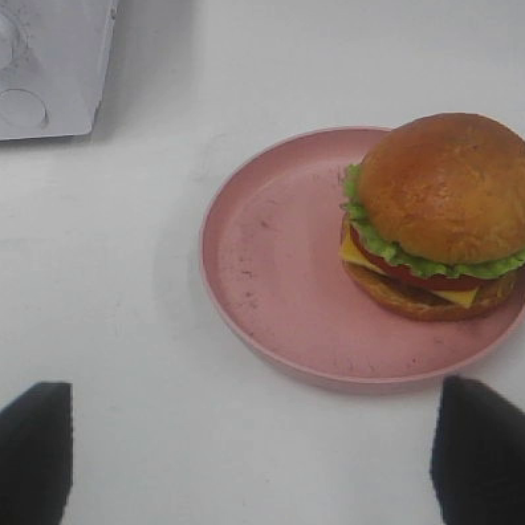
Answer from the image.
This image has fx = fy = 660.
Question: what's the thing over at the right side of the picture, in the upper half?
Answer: a burger, probably a toy one

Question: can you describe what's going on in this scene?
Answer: a burger with lettuce, tomato and cheese sits toward the right side of a round pink plate on a whitish table. part of a grey, metal-looking object shows in the top left corner. two dark gripper fingers poke in from the bottom left and bottom right.

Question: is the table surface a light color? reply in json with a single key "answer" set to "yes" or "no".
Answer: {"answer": "yes"}

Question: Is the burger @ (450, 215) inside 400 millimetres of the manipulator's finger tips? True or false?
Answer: True.

